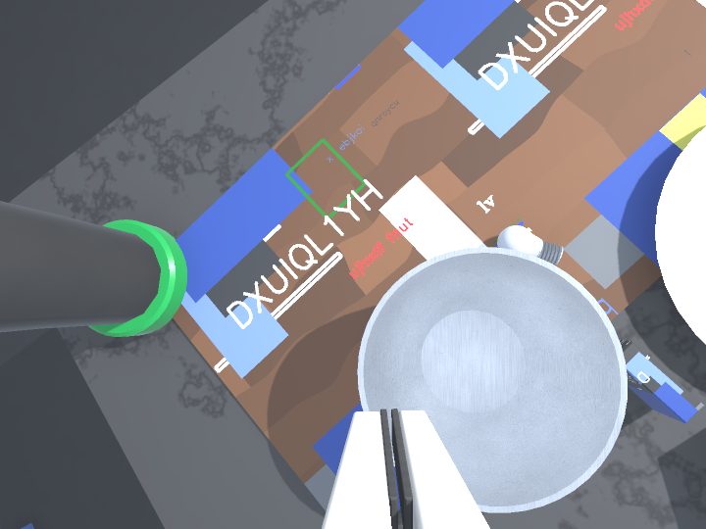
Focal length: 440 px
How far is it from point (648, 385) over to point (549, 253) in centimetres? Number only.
9.5
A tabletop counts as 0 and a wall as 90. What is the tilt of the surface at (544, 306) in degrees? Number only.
62
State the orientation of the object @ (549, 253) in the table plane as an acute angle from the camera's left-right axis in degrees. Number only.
19
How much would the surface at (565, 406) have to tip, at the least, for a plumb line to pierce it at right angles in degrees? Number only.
62
